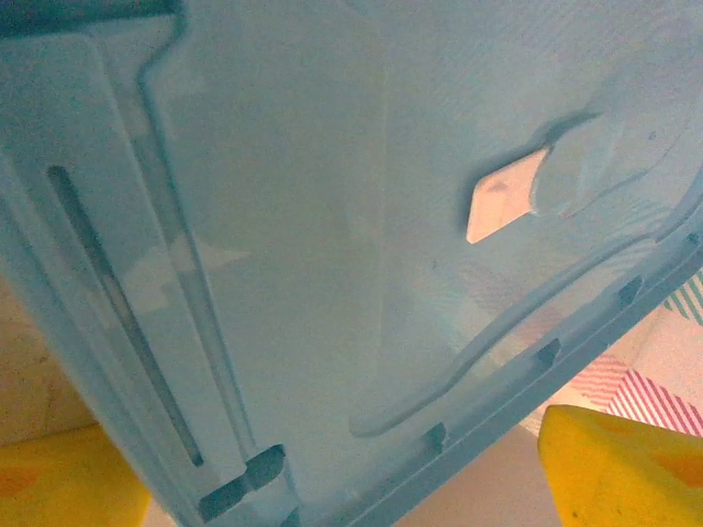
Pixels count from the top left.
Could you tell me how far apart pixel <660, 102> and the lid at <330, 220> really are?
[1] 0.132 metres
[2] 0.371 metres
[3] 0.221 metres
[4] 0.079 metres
[1] 0.132 metres

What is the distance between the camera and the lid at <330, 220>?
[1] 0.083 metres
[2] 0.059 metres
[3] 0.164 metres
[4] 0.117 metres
[1] 0.083 metres

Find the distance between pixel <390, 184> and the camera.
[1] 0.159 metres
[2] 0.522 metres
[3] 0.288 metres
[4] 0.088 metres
[4] 0.088 metres

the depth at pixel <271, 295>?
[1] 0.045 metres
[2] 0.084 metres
[2] 0.084 metres

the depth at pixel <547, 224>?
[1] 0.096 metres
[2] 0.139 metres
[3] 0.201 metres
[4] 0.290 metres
[2] 0.139 metres

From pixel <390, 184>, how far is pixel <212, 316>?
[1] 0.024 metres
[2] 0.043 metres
[2] 0.043 metres

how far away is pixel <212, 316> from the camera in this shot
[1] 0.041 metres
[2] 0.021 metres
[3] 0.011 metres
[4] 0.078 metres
[4] 0.078 metres

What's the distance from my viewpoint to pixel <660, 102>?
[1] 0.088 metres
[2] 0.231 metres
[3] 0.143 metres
[3] 0.143 metres

